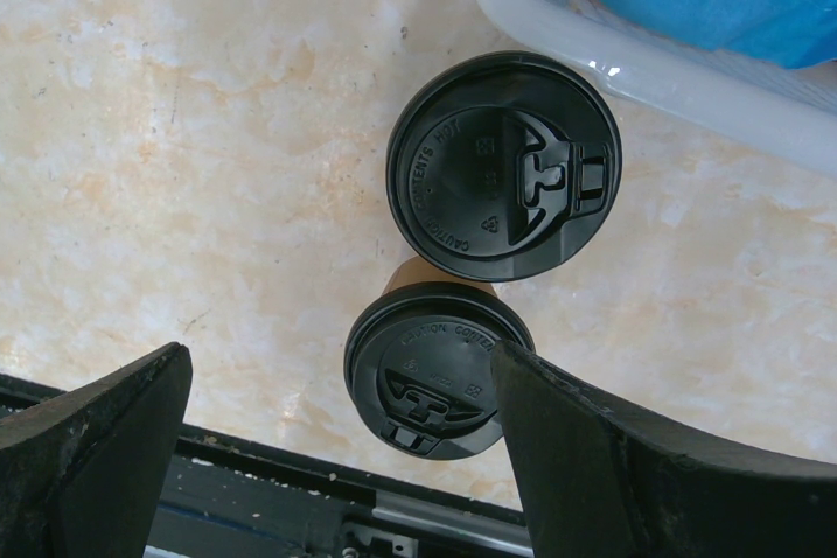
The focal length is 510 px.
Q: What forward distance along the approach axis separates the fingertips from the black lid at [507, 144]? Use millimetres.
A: 76 millimetres from the fingertips.
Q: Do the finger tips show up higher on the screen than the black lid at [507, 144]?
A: No.
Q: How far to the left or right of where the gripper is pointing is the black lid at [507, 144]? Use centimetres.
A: Around 6.0 centimetres right.
